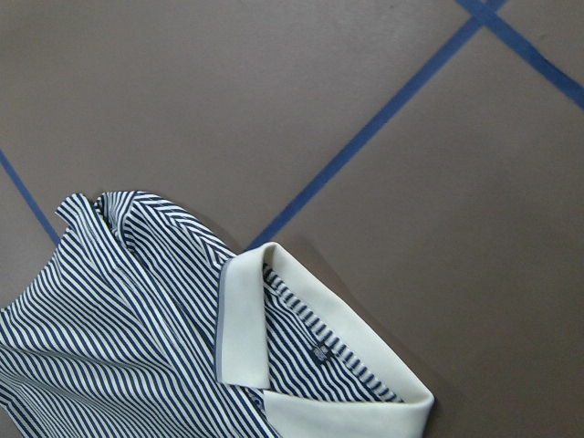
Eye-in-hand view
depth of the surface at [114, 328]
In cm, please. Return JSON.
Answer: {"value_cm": 39}
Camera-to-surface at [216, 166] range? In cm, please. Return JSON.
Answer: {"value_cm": 35}
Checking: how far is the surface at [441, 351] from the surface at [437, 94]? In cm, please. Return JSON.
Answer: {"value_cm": 17}
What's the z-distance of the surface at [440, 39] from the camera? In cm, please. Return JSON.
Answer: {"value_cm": 29}
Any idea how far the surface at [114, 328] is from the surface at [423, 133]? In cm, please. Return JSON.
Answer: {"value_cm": 32}
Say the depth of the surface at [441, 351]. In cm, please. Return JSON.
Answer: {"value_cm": 29}
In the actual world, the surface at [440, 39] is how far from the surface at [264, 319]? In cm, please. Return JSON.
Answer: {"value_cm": 24}
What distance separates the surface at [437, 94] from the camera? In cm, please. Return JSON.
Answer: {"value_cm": 29}
